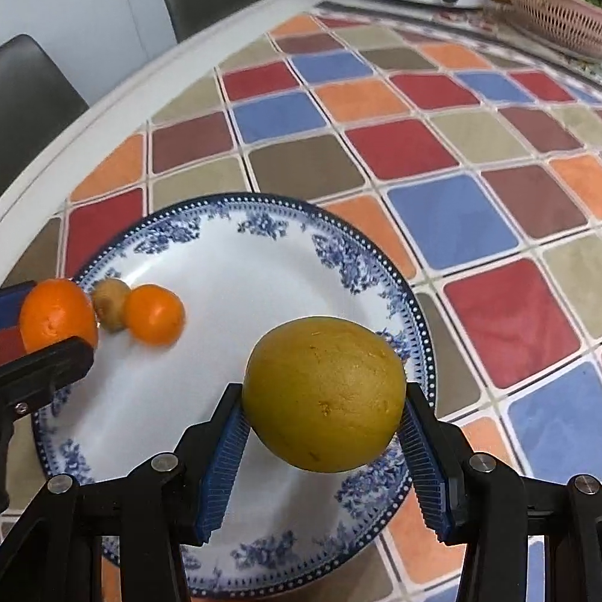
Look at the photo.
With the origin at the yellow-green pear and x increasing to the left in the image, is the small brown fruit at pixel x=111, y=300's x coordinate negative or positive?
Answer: Positive.
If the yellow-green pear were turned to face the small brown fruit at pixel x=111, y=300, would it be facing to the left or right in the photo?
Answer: Left.
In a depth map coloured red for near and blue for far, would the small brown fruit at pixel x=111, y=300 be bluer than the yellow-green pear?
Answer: Yes.
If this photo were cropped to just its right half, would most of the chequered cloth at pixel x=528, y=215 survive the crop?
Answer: Yes.
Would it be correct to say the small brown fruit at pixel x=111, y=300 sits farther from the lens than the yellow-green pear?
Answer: Yes.
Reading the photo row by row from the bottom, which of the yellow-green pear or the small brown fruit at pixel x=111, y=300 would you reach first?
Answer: The yellow-green pear.
